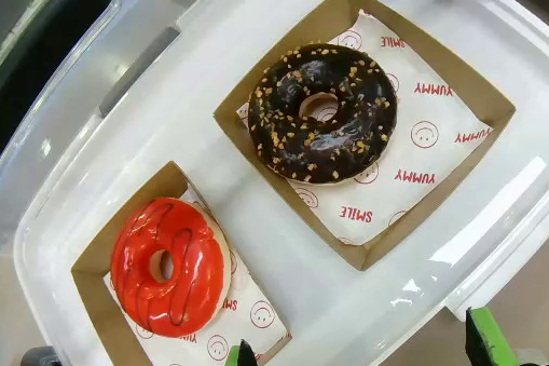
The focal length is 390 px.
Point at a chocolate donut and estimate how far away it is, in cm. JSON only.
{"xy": [306, 149], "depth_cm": 21.9}
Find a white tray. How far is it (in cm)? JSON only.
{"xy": [347, 316], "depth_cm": 23.7}
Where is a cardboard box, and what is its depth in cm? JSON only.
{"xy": [333, 16], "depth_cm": 24.4}
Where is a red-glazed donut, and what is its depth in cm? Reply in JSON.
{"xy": [173, 308], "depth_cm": 23.2}
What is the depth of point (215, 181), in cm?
27.1
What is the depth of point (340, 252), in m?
0.23
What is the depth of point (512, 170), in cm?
22.2
